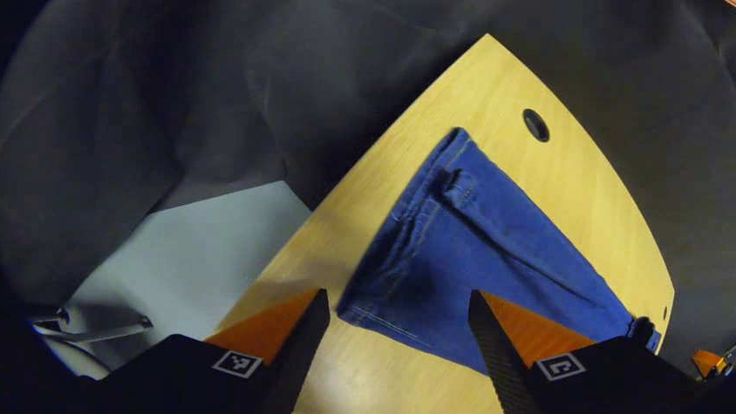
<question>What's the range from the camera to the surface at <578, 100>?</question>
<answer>399 millimetres</answer>
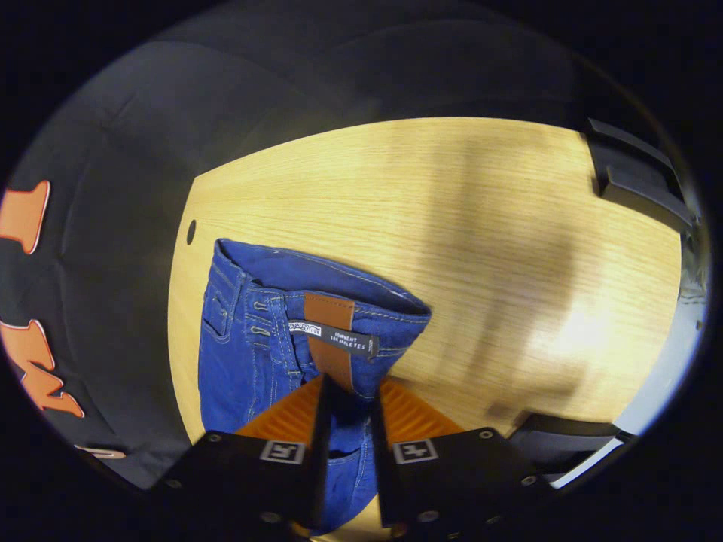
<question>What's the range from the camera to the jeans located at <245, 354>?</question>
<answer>211 millimetres</answer>
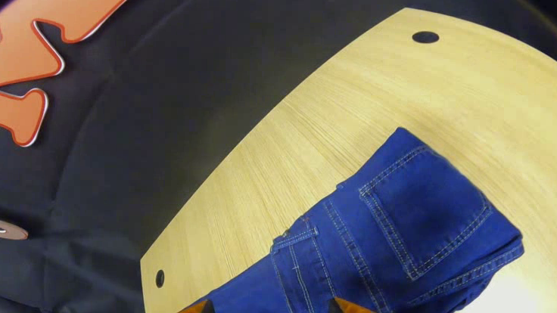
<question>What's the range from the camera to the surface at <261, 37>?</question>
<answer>375 millimetres</answer>
